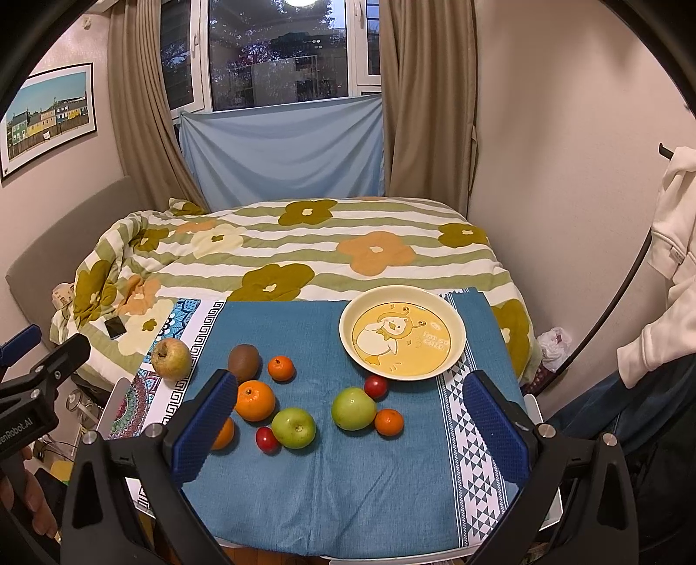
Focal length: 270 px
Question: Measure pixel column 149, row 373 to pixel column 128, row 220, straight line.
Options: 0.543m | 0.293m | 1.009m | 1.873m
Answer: 1.009m

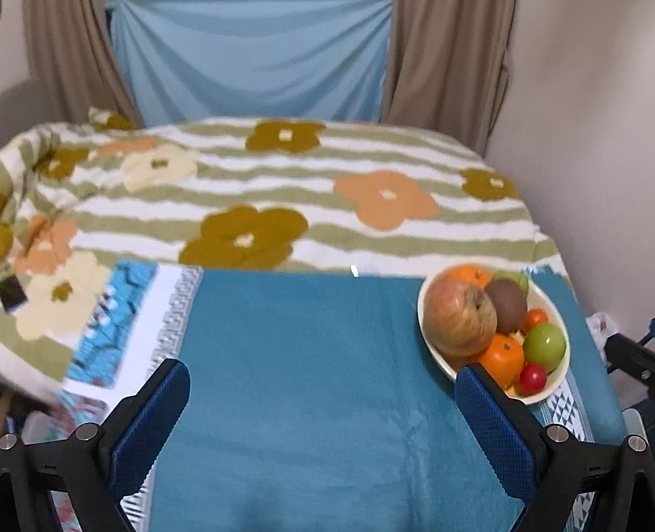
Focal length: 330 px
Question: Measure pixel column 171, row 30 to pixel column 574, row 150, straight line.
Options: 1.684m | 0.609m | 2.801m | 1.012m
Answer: 1.684m

